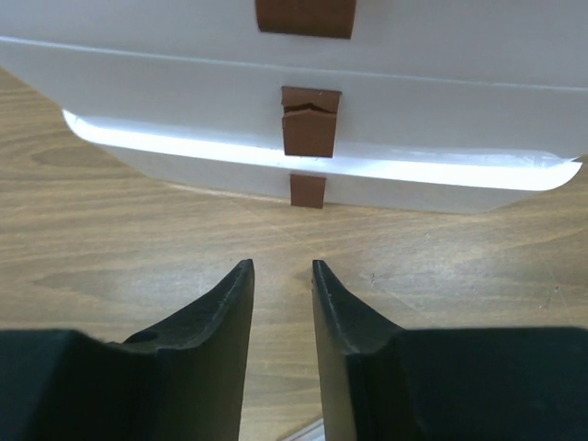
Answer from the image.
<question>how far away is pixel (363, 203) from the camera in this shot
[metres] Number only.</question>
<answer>0.246</answer>
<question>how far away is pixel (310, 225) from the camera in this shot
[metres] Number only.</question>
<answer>0.256</answer>
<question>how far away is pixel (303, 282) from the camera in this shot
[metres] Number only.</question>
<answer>0.251</answer>
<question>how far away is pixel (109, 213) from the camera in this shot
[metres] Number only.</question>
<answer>0.263</answer>
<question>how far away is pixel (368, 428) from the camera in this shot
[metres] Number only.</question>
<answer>0.049</answer>
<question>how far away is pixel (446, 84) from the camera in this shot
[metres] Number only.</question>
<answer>0.108</answer>
